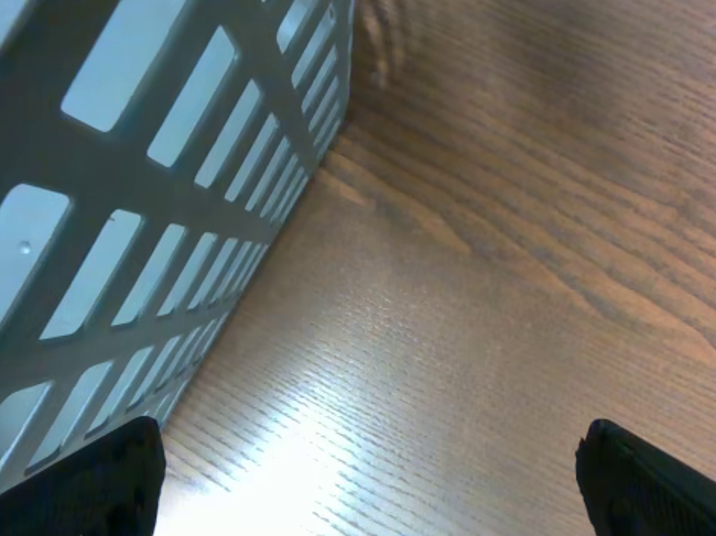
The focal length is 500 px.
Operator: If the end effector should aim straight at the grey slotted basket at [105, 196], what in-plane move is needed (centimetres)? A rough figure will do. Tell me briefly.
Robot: Move the gripper 5 cm left and 5 cm up.
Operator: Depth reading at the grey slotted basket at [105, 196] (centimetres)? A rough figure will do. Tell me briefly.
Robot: About 9 cm.
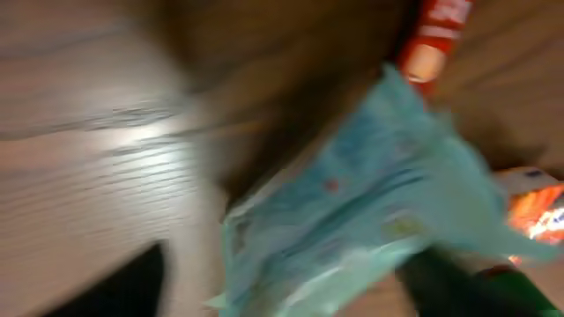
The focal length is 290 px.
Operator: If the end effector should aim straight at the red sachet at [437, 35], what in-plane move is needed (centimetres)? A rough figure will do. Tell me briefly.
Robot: Move the gripper 7 cm right and 7 cm up.
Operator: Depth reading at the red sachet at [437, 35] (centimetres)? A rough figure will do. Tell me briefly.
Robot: About 12 cm.
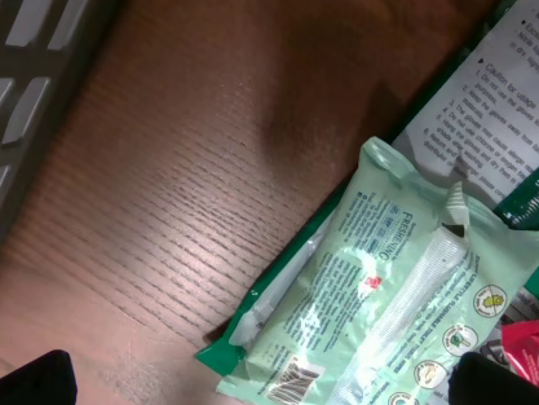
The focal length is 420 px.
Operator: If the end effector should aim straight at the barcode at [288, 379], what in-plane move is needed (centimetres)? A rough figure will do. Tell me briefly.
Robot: Move the gripper 1 cm right and 7 cm down.
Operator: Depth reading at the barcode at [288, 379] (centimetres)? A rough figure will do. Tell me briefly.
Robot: About 18 cm.
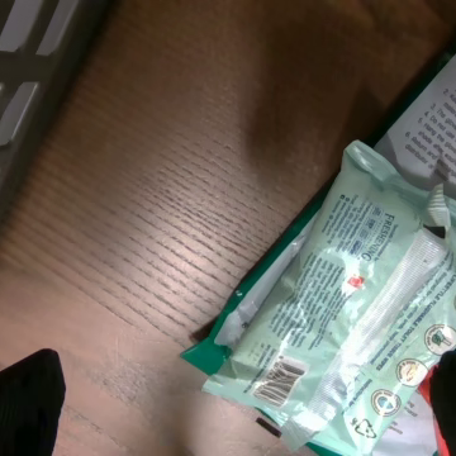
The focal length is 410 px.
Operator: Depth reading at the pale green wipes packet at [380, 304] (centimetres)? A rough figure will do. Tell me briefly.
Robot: About 17 cm.
